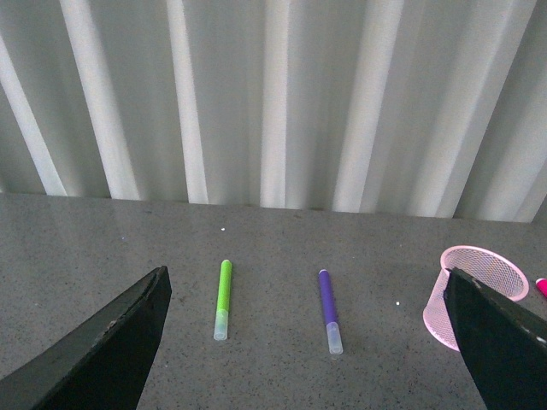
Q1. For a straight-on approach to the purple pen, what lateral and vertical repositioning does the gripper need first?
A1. 6.5 centimeters to the right; 26.8 centimeters down.

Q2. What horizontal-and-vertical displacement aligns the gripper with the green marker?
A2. 7.4 centimeters to the left; 26.1 centimeters down.

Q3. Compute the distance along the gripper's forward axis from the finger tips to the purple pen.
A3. 24.5 centimeters.

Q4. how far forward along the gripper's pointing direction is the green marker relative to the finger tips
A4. 25.0 centimeters.

